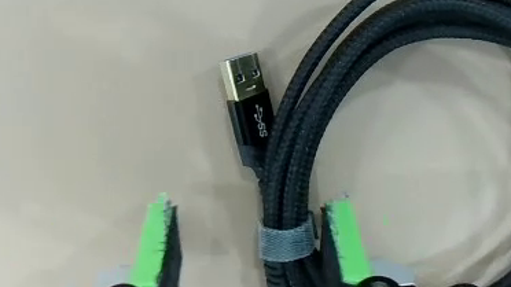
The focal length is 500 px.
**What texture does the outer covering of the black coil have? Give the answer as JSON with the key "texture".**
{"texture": "braided"}

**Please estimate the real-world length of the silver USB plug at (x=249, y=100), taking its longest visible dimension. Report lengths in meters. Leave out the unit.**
0.033

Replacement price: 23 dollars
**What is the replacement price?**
23 dollars

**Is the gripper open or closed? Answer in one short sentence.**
The gripper is open.

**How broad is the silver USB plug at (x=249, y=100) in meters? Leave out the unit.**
0.013

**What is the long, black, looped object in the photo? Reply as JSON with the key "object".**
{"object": "cable"}

